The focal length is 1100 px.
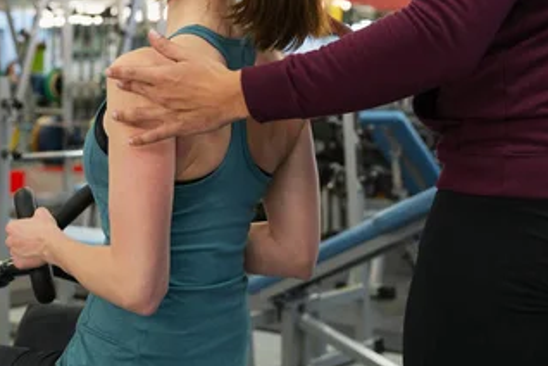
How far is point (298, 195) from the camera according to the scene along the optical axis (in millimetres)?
1559

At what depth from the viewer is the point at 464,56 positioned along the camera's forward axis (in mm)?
1022

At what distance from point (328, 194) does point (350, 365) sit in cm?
232

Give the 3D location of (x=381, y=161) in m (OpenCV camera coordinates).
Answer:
(0.61, -0.12, 6.34)

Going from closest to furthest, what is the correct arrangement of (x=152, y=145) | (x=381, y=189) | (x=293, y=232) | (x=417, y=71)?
(x=417, y=71) < (x=152, y=145) < (x=293, y=232) < (x=381, y=189)

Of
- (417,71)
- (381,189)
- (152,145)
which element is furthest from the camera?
(381,189)

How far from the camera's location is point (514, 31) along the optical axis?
43.5 inches

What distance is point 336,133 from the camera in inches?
199

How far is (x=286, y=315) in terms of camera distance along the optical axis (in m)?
3.77

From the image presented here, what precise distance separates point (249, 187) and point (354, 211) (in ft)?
11.2

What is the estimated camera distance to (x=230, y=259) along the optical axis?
55.9 inches

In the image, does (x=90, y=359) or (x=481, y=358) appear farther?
(x=90, y=359)

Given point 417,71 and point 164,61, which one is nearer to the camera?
point 417,71

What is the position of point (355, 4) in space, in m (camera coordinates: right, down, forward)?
(0.65, -1.41, 8.71)

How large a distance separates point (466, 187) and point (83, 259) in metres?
0.49

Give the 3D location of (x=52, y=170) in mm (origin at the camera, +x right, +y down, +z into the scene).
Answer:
(-2318, -132, 11372)

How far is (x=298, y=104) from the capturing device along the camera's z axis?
103 cm

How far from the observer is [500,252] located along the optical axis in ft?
3.65

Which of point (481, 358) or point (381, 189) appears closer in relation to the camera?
point (481, 358)

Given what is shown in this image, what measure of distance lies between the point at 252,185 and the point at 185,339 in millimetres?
213

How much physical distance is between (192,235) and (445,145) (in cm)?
36

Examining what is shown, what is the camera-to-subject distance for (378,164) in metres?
6.19

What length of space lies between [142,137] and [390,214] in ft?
7.21
